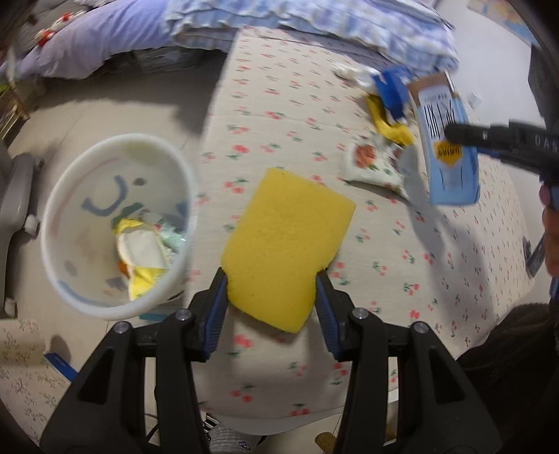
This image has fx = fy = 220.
Suppose the white trash bin seen at (126, 174) and a cup placed at the exact middle of the image trade positions. Which way does the white trash bin seen at (126, 174) travel, right or left? Answer: right
Splitting the image down the middle, would the left piece hold less or more of the white trash bin seen at (126, 174) than the right piece? Answer: more
